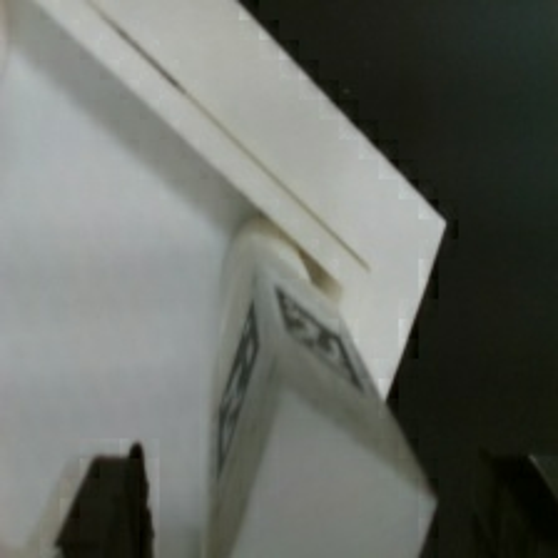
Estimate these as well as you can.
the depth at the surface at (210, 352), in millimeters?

159 millimeters

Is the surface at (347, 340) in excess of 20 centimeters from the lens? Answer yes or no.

no

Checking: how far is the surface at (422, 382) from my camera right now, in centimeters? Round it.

18 centimeters

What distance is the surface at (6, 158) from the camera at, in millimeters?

135 millimeters

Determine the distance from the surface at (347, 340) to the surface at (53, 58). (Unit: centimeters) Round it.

11 centimeters

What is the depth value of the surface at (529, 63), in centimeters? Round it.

16 centimeters

